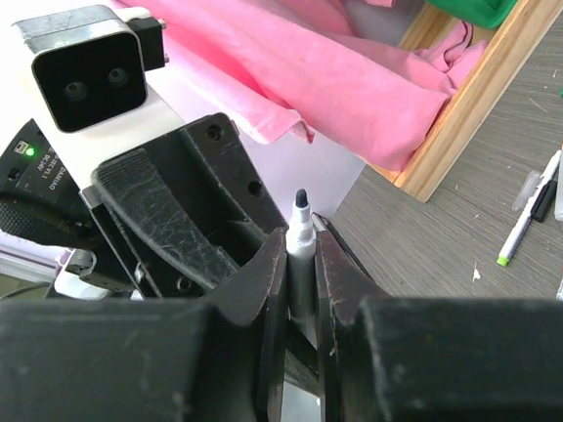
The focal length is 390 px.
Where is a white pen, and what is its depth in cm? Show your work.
Pixel: (522, 224)
Edge pixels: (500, 265), (560, 150)
Size in pixels = √((560 − 500)² + (265 − 150)²) = 130 px
True size ≈ 12.8 cm
Distance = focal length × true size ÷ size in pixels = 390 × 12.8 ÷ 130 = 38.4 cm
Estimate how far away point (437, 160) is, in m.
0.492
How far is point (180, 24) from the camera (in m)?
0.354
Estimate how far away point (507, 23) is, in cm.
45.3
